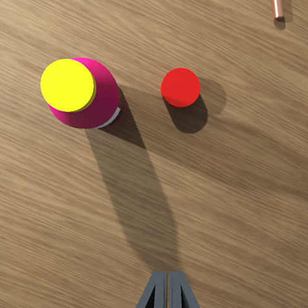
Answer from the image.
> pointing line of jaws within 10 mm of the cylinder
no
> Distance from the end of the fingers to the bottle, please. Report lengths in millimeters.
138 mm
> What is the depth value of the cylinder? Report lengths in millimeters.
349 mm
